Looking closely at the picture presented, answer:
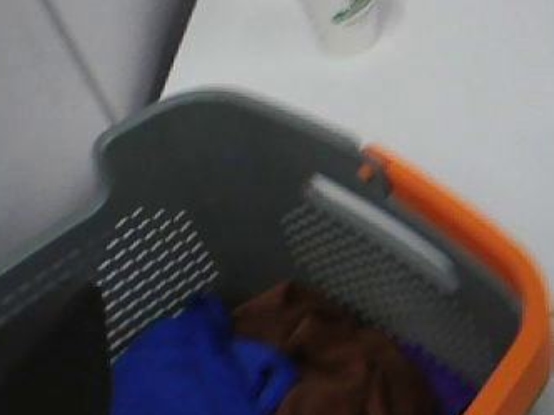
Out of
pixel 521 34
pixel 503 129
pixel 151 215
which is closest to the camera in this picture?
pixel 151 215

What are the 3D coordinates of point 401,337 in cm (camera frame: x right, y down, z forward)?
(7.1, 7.4, 47.6)

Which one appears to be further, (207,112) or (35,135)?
(35,135)

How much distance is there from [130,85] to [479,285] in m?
0.56

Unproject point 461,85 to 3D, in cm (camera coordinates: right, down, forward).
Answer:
(16.0, -10.5, 69.9)

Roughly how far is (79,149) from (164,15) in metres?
0.27

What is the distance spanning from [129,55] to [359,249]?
1.529ft

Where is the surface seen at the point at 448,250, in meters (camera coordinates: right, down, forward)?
(0.079, 0.020, 0.377)

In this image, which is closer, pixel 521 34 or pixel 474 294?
pixel 474 294

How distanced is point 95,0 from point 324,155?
446 mm

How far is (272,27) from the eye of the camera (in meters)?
0.83

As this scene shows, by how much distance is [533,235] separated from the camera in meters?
0.57

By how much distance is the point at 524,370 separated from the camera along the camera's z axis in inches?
11.86

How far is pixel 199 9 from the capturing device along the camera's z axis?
89.4cm

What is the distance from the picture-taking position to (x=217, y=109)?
1.519 ft

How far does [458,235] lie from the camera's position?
1.175 feet

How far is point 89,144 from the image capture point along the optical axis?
744 millimetres

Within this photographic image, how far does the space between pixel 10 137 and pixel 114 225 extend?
0.20 meters

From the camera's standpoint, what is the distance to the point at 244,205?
0.52m

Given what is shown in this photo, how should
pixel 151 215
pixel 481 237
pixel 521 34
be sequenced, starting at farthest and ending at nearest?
pixel 521 34, pixel 151 215, pixel 481 237

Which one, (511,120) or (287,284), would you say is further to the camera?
(511,120)

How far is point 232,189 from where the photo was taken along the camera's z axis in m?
0.51

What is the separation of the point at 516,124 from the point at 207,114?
297 mm
